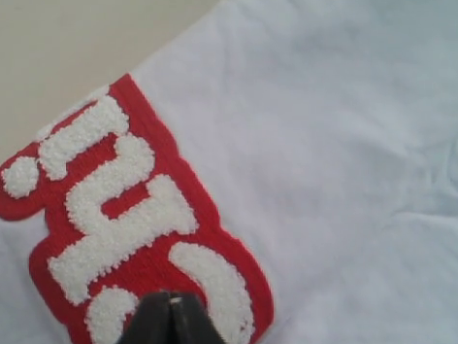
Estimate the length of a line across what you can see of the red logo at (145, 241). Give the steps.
True size ≈ 8.5 cm
Opposite edges: (48, 306), (211, 197)
Size in the image = √((211 − 48)² + (306 − 197)²) = 196 px
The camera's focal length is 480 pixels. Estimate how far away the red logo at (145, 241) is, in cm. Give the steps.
Depth = focal length × true size ÷ size in the image = 480 × 8.5 ÷ 196 = 20.8 cm
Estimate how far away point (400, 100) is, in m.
0.206
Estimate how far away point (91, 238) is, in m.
0.205
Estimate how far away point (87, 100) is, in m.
0.227
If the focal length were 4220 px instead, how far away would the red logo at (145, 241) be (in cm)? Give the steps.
Depth = focal length × true size ÷ size in the image = 4220 × 8.5 ÷ 196 = 183.0 cm
